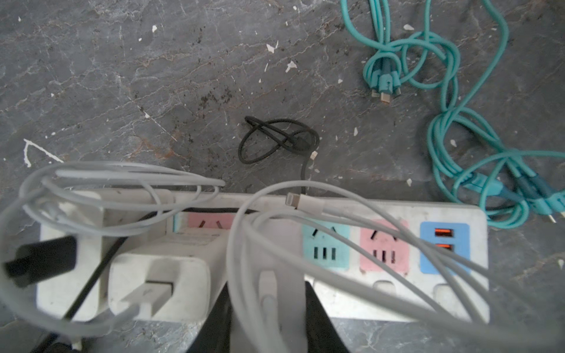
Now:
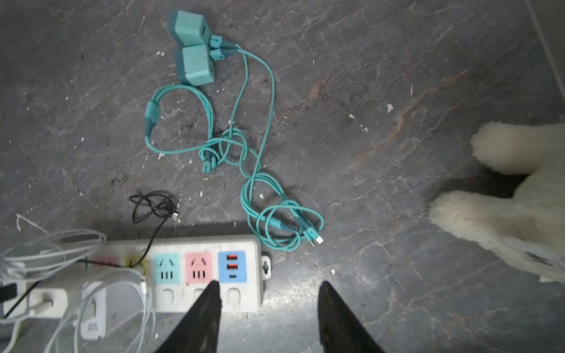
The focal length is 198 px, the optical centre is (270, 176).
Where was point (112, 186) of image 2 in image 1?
[204, 107]
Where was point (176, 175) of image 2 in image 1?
[315, 99]
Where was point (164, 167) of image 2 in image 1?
[296, 85]
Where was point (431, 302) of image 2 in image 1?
out of view
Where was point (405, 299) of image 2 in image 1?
out of view
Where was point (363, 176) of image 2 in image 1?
out of view
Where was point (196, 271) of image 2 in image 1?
[379, 251]
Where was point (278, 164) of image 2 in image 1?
[481, 97]
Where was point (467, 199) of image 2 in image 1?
out of view
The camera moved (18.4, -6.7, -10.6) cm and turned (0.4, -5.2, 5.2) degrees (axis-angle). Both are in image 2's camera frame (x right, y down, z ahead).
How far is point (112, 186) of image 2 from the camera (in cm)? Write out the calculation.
In image 1: (204, 107)
Lens distortion: small
With the camera's turn undone = (204, 107) rotated by (-0.4, 5.2, -5.2) degrees = (218, 116)
Parallax in x = 218 - 112 = 106 px
Pixels from centre = 218 - 270 = -52 px
Depth = (focal length * move right - pixels from centre * move ahead) / parallax = (198 * 18.4 - (-52) * (-10.6)) / 106 = (3643.2 - 551.2) / 106 = 3092 / 106 = 29.2 cm
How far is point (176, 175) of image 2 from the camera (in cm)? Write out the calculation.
In image 1: (315, 99)
Lens distortion: small
With the camera's turn undone = (315, 99) rotated by (-0.4, 5.2, -5.2) degrees = (327, 94)
Parallax in x = 327 - 176 = 151 px
Pixels from centre = 327 - 270 = 57 px
Depth = (focal length * move right - pixels from centre * move ahead) / parallax = (198 * 18.4 - 57 * (-10.6)) / 151 = (3643.2 - (-604.2)) / 151 = 4247.4 / 151 = 28.1 cm
